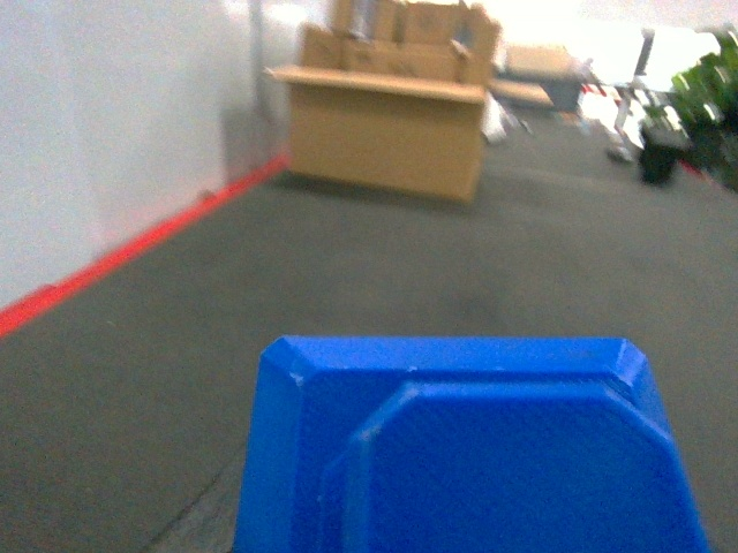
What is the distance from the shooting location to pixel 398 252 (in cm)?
82.0

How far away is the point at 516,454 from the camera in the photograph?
6.6cm

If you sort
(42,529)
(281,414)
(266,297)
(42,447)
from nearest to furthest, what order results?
(281,414) → (42,529) → (42,447) → (266,297)

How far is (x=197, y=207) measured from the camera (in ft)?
3.124

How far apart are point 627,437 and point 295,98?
1.147 m

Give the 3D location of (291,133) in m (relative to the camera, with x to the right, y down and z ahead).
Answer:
(-0.215, -0.381, 1.141)

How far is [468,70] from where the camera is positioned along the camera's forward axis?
1.004 metres

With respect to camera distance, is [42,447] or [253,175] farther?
[253,175]

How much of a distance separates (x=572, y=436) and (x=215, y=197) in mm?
1044

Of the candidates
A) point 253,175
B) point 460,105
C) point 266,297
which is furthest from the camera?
point 253,175

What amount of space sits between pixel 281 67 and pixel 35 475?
3.794 ft

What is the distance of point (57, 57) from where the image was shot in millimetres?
598

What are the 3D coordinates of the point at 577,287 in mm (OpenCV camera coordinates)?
(325, -1, 763)

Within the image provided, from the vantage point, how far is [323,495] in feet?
0.249

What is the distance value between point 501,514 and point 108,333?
59.3 centimetres

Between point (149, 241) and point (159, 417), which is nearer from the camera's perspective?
point (159, 417)

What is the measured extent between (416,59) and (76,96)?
680mm

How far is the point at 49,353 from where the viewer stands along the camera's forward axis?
0.512m

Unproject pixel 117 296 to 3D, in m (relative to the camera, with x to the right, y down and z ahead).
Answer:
(-0.352, 0.012, 0.624)

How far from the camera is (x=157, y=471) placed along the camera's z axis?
1.283ft

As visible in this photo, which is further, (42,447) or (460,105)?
(460,105)

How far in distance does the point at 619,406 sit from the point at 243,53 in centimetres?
116.8

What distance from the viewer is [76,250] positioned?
0.683 meters
